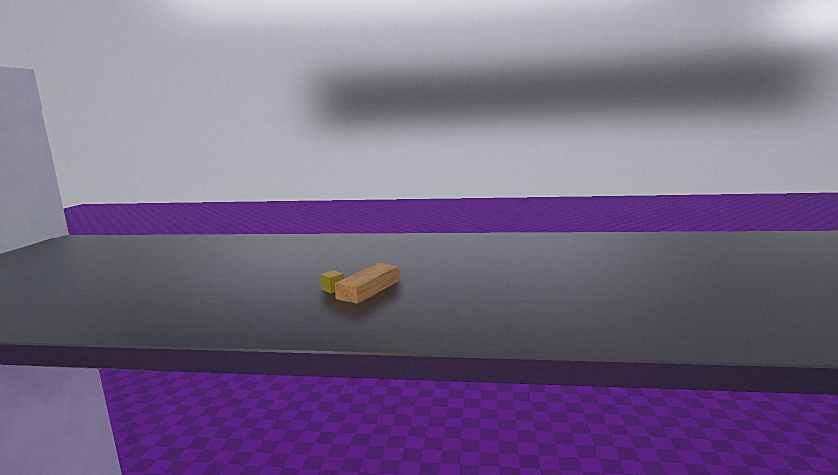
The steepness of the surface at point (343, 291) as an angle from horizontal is 90°.
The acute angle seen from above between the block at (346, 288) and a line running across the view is 58°.
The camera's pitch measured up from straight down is 76°.
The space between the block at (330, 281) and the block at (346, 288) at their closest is 1.4 centimeters.
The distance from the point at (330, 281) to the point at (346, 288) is 4.2 centimeters.
